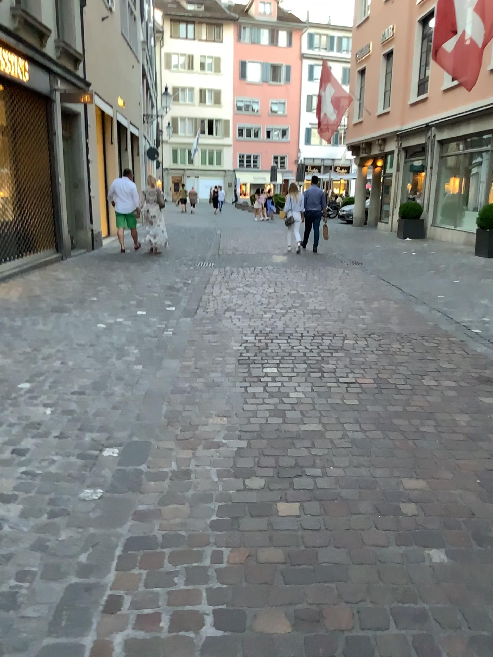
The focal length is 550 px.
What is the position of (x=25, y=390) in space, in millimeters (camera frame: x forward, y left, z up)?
(3531, 1422, -445)

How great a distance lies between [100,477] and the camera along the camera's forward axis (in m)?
2.55

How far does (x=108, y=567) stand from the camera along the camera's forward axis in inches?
76.1

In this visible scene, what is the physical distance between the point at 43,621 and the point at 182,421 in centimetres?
157

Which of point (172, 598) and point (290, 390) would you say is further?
point (290, 390)

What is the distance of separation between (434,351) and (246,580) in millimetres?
3211

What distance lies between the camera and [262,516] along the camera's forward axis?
2.21 m

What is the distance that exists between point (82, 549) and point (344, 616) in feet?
3.22

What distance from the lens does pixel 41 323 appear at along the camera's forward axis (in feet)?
16.2

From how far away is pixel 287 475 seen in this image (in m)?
2.55

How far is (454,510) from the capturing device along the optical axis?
2227 mm

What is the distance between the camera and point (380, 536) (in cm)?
207

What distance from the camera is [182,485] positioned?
248cm

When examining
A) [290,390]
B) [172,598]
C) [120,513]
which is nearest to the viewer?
[172,598]

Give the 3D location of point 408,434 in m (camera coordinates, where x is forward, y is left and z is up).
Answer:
(2.97, -0.89, -0.61)

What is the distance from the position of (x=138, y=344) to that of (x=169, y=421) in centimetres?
152

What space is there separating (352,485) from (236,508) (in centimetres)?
54

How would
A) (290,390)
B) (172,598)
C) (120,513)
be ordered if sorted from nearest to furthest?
1. (172,598)
2. (120,513)
3. (290,390)

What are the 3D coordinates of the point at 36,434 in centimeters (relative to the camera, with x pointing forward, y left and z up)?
(296, 114, -61)

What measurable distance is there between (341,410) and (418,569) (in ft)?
4.79

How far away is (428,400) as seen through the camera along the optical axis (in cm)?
347
